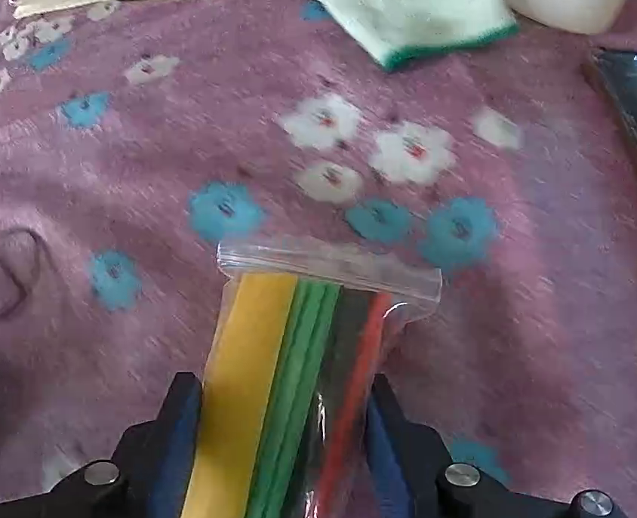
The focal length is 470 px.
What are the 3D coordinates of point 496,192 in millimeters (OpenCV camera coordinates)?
(60, -22, 147)

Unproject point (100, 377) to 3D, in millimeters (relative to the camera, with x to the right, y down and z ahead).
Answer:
(-73, 40, 140)

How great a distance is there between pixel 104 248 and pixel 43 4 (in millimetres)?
240

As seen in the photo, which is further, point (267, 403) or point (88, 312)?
point (88, 312)

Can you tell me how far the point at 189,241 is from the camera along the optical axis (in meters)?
0.16

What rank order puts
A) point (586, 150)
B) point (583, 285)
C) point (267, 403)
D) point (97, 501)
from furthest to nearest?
point (586, 150) > point (583, 285) > point (267, 403) > point (97, 501)

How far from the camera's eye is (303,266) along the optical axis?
0.430 ft

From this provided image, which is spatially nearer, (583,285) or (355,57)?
(583,285)

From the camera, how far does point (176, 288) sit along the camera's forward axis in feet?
0.49

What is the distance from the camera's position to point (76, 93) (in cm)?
20.4

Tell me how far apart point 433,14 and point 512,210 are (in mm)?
89

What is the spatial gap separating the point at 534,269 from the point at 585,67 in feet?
0.35

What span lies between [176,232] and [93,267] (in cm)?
3.5

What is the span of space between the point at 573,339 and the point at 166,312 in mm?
131

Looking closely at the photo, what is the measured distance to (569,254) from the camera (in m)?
0.14

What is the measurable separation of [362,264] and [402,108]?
0.228 ft

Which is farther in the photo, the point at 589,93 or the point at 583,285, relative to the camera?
the point at 589,93

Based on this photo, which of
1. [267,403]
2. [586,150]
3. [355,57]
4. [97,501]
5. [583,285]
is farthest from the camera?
[355,57]

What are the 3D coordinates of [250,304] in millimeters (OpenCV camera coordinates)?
(-18, 12, 121)

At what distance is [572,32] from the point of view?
6.99 inches

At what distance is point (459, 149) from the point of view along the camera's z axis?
0.510 ft

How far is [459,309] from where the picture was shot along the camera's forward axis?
0.14 meters

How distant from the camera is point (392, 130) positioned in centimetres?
16.4
